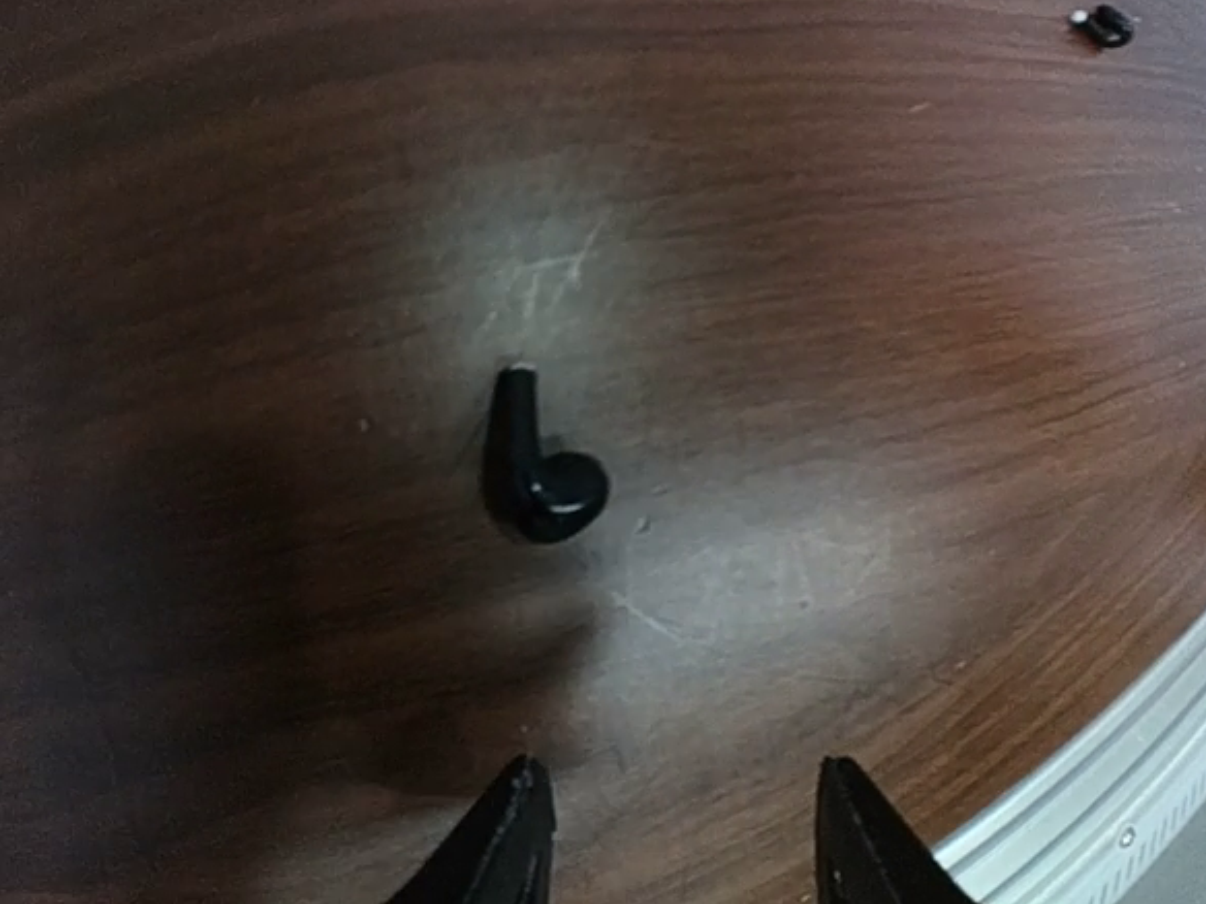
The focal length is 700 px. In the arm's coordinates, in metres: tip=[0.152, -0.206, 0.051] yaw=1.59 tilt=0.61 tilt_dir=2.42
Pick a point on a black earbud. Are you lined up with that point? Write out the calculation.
Black earbud: pixel (546, 498)
Going straight down, the gripper lands at: (591, 697)
Error right in the image ≈ -0.010 m
Error up in the image ≈ 0.041 m
Image right, in the arm's axes = (cos(yaw), sin(yaw)) = (cos(1.59), sin(1.59)) = (-0.019, 1.000)
Image up, in the arm's axes = (-sin(yaw), cos(yaw)) = (-1.000, -0.019)
Move = error right × image right + error up × image up = -0.010 × (-0.019, 1.000) + 0.041 × (-1.000, -0.019) = (-0.041, -0.011) m
New position = tip + move = (0.152, -0.206) + (-0.041, -0.011) = (0.111, -0.217) m
Length of the move = √((-0.041)² + (-0.011)²) = 0.042 m
Lined up (within 0.02 m)? 0.042 ≥ 0.02, so no
